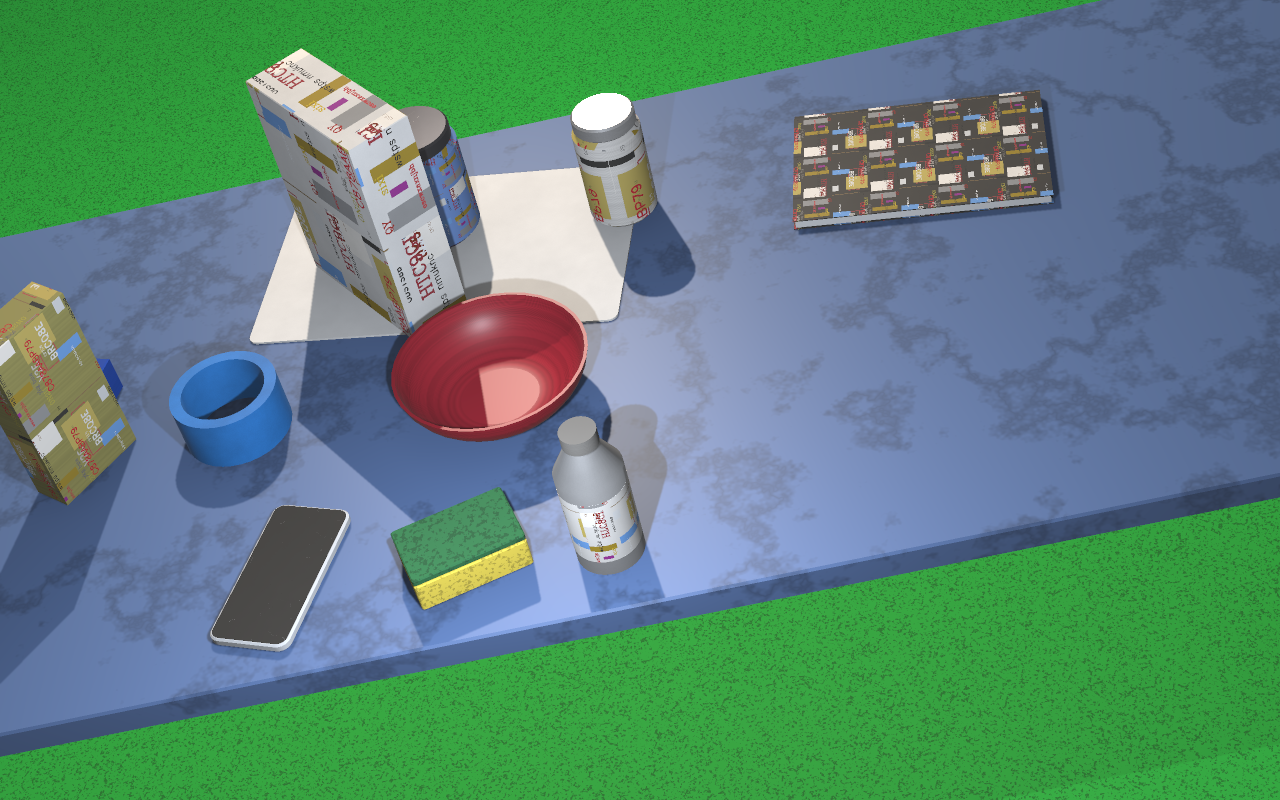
### Distance from the box at column 358, row 189 to the phone at column 280, row 578?
approx. 0.34m

### Distance from point column 776, row 390 to the bowl at column 490, row 366?
approx. 0.26m

### Distance from point column 439, row 522 to point column 266, row 387?
approx. 0.24m

### Distance from point column 342, row 271 to point column 918, row 7?
approx. 2.04m

### Distance from point column 45, row 369 to point column 758, row 282?
approx. 0.62m

